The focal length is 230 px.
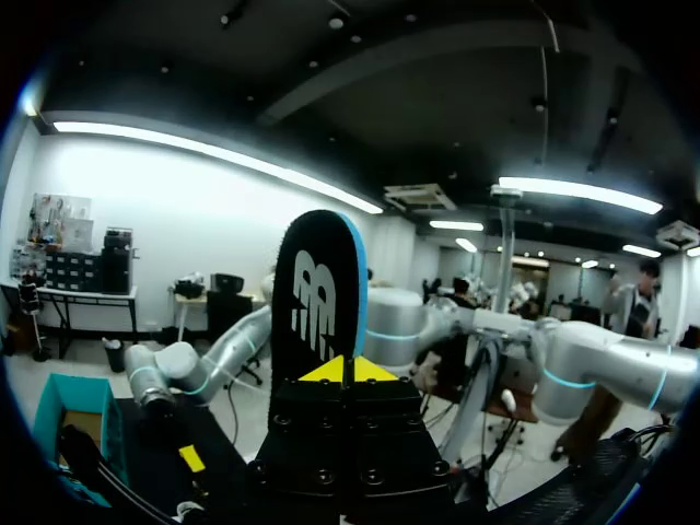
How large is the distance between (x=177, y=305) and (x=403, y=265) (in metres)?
4.746

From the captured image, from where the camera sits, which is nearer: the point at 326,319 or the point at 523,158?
the point at 326,319

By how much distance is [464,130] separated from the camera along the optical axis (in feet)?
7.988

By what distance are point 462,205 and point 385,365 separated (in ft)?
14.001

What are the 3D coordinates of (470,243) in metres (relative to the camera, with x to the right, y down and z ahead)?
(3.350, -0.731, 5.898)

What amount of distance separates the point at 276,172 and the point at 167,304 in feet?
7.456

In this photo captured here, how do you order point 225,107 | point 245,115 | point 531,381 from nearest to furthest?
point 531,381
point 225,107
point 245,115

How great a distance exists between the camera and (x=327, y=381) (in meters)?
0.094

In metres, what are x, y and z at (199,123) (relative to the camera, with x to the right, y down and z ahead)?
(-1.870, -1.794, 1.942)

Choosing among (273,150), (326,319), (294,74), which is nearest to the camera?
(326,319)

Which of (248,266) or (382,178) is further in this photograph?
(382,178)

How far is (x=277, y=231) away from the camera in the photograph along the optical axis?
3.450m

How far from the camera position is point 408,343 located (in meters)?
0.457

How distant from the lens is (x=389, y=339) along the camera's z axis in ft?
1.470

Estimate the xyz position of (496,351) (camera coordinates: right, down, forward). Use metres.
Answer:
(0.483, 0.277, 0.633)

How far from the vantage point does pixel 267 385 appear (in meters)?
2.028

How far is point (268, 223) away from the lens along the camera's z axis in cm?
331.3

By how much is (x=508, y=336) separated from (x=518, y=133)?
115.56 inches

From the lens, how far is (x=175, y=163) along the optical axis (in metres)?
2.080

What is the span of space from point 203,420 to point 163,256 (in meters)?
2.494

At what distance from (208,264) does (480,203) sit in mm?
4550

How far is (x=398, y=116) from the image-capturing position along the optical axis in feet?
8.326

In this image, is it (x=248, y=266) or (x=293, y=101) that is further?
(x=248, y=266)
